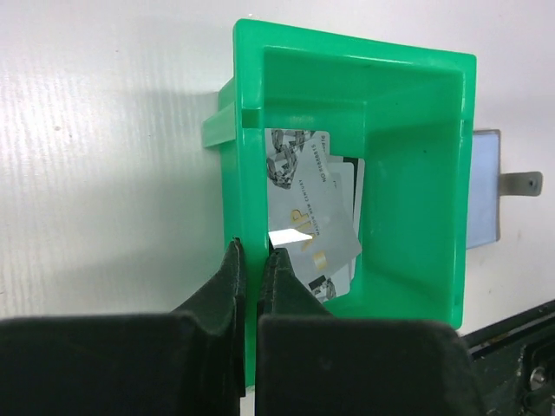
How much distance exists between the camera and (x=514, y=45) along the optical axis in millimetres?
308

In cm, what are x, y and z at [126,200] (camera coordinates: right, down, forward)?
(-8.2, -0.6, 18.0)

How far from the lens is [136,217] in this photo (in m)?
0.18

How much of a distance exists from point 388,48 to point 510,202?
26.5cm

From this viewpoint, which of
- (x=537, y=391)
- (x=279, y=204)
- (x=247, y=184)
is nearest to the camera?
(x=247, y=184)

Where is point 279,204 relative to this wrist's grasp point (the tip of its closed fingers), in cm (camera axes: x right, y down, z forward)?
(0.6, -2.3, 5.9)

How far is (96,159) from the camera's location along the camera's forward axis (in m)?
0.17

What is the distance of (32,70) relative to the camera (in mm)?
157

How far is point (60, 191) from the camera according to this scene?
0.17 meters

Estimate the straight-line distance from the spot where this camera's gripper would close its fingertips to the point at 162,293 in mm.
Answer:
80

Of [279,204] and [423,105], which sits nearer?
[423,105]

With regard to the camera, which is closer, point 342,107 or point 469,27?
point 342,107

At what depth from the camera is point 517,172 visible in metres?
0.33

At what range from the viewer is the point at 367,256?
0.776ft

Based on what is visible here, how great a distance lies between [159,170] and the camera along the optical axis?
18.6 centimetres

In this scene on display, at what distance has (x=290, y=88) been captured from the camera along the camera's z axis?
0.589 ft

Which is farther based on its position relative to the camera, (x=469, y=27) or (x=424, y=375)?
(x=469, y=27)

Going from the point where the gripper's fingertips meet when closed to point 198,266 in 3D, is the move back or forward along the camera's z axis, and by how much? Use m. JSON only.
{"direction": "forward", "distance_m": 0.052}

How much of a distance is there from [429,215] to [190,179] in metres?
0.14

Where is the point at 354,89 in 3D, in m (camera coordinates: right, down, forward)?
(0.042, -0.069, 0.190)

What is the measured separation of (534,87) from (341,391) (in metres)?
0.41

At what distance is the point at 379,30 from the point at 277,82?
0.12 m

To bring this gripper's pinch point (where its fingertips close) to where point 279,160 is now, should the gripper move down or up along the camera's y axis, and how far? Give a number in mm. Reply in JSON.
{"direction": "up", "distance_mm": 50}

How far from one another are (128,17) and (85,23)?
2.1 cm

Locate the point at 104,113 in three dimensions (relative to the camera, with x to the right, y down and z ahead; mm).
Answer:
(-89, -50, 172)

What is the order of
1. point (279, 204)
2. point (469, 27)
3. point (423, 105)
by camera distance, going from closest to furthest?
point (423, 105) → point (279, 204) → point (469, 27)

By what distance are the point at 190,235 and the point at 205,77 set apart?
0.297ft
